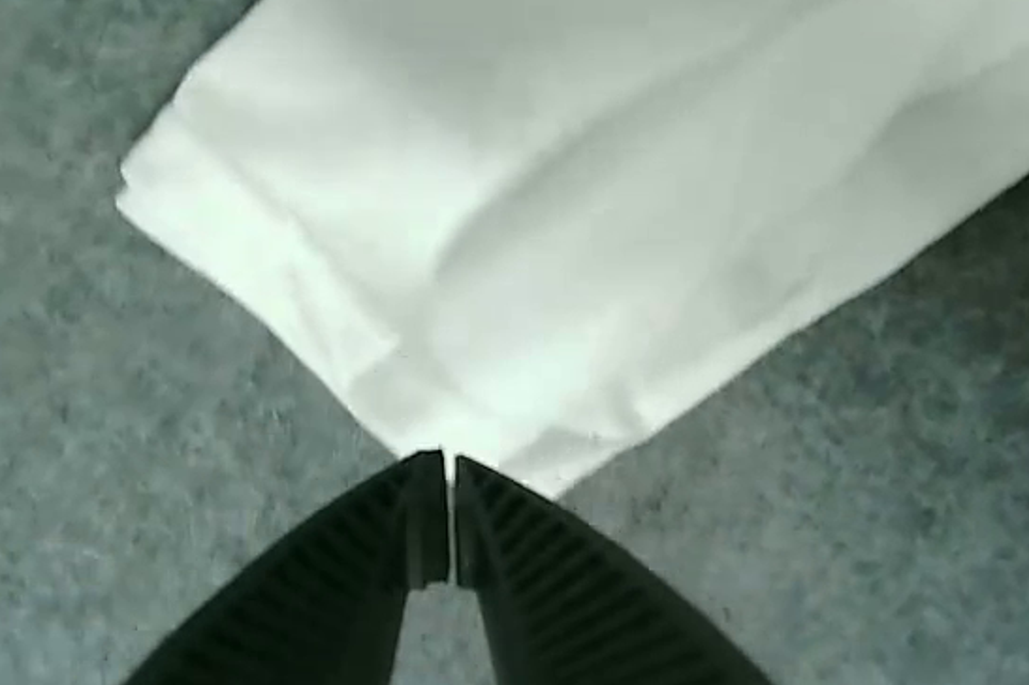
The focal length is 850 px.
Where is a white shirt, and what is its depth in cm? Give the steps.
Location: (649, 160)
Endpoints: (123, 187), (1007, 187)
Size in pixels = 1007 - 123 = 884 px
Physical size: about 20.3 cm
Depth = focal length * physical size / size in pixels = 850 * 20.3 / 884 = 19.5 cm
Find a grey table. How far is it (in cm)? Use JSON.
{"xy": [49, 445], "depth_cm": 23.3}
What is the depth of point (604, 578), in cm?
10.2
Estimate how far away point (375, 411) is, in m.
0.218
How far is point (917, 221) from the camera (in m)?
0.189
